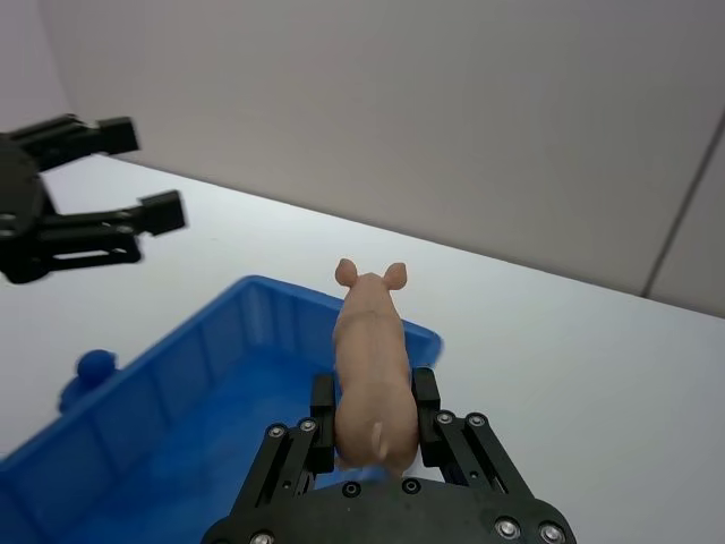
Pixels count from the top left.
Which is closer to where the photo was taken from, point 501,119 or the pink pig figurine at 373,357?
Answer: The pink pig figurine at 373,357 is closer to the camera.
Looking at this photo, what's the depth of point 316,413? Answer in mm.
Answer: It's about 149 mm away.
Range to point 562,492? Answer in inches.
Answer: It's roughly 12.0 in from the lens.
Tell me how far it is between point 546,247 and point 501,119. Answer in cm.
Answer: About 15.9 cm.
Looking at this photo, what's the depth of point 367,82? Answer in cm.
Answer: Maybe 51.6 cm.
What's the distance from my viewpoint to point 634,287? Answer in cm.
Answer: Somewhere near 49.8 cm.
